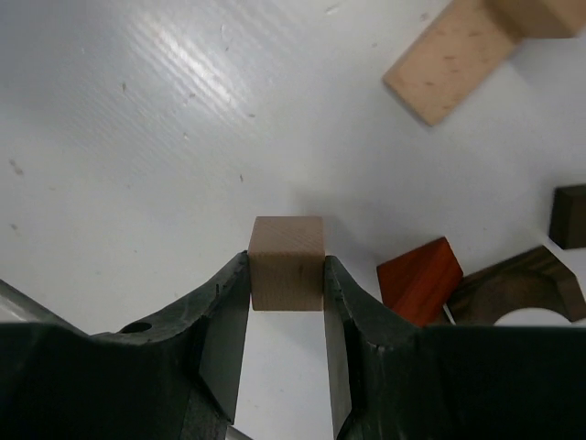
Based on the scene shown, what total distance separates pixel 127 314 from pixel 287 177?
14.7 centimetres

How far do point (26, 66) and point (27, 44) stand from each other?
0.011 metres

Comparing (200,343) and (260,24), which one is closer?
(200,343)

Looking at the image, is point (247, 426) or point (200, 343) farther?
point (247, 426)

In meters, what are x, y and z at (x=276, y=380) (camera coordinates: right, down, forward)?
(-0.017, 0.116, 0.255)

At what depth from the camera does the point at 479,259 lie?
0.658ft

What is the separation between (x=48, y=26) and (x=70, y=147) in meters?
0.057

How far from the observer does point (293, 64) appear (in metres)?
0.164

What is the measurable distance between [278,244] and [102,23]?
131 millimetres

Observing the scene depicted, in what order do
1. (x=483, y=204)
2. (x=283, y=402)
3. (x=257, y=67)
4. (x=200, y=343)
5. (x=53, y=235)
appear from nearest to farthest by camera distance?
(x=200, y=343) < (x=257, y=67) < (x=483, y=204) < (x=53, y=235) < (x=283, y=402)

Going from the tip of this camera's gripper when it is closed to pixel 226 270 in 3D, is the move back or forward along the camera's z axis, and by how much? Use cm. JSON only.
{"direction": "back", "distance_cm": 2.7}

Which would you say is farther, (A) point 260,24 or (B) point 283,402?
(B) point 283,402

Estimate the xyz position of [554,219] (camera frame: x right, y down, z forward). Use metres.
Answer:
(0.131, 0.001, 0.183)

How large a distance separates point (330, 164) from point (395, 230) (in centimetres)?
5.1

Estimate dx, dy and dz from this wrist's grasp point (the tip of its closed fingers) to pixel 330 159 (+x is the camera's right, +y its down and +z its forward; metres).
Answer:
(0.021, -0.048, 0.033)

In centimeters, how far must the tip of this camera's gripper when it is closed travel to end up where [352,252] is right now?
6.6

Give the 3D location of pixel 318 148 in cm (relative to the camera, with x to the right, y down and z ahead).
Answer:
(0.9, -3.4, 18.0)

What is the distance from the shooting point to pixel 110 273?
225mm

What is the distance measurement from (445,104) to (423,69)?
18 millimetres

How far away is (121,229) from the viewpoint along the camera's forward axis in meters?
0.210

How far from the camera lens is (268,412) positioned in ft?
0.890

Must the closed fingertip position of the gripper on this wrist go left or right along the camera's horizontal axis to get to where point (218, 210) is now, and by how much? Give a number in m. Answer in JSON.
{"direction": "left", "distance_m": 0.040}

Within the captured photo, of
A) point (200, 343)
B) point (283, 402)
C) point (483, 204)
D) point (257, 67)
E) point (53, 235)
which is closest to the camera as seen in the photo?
point (200, 343)

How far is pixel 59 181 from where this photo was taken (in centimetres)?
19.9

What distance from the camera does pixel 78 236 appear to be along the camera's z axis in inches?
8.43

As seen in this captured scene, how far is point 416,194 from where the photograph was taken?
187 mm

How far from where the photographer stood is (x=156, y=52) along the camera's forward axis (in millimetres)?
166
